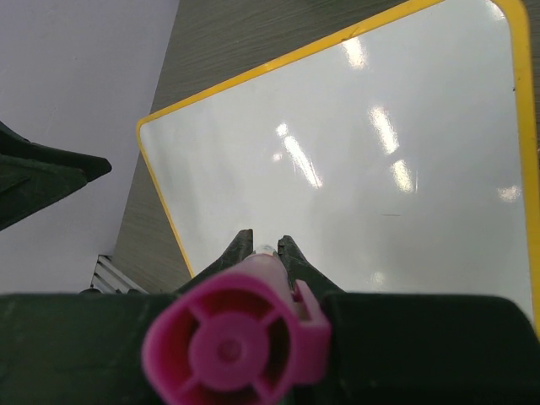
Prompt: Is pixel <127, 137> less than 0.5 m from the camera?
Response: No

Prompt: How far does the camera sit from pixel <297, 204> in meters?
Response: Roughly 0.243 m from the viewpoint.

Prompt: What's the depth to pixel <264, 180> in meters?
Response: It's 0.255 m away.

